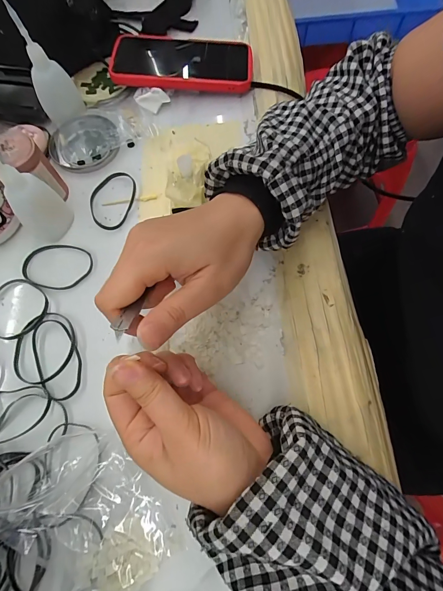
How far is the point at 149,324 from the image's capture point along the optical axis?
0.580 ft

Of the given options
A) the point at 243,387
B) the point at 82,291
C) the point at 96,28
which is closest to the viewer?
the point at 243,387

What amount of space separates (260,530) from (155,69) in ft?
2.52

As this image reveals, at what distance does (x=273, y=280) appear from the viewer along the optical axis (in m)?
0.30

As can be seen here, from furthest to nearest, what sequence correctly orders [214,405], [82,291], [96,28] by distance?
1. [96,28]
2. [82,291]
3. [214,405]

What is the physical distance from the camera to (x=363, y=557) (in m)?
0.16

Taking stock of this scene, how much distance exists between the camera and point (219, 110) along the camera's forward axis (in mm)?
380

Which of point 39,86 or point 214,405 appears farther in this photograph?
point 39,86

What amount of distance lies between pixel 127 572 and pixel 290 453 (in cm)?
15.0

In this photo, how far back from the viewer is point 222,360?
269 mm

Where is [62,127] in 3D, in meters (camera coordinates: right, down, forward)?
(-0.188, -0.199, 0.368)

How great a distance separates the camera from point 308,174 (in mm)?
250

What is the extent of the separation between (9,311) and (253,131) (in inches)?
12.69

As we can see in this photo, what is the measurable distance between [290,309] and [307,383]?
0.07 m

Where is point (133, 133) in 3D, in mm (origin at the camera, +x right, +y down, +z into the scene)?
(-101, -185, 356)

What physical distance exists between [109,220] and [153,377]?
0.684 ft

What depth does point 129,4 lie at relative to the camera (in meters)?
0.46

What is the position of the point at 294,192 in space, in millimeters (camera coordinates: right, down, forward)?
(50, -71, 215)

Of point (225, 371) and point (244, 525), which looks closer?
point (244, 525)

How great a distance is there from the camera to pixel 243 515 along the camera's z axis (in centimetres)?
15.7

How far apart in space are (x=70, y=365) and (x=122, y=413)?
0.340ft

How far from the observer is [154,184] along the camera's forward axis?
347 mm

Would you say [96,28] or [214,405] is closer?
[214,405]
